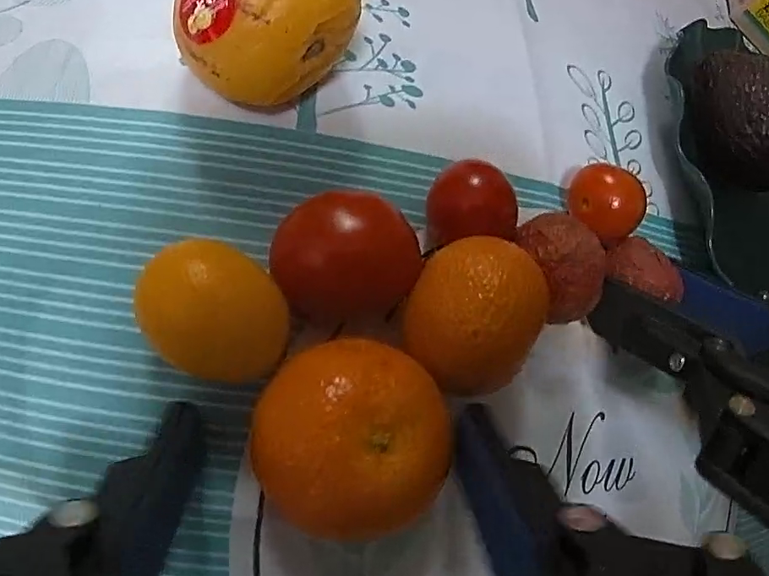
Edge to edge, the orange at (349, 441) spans 41 millimeters.
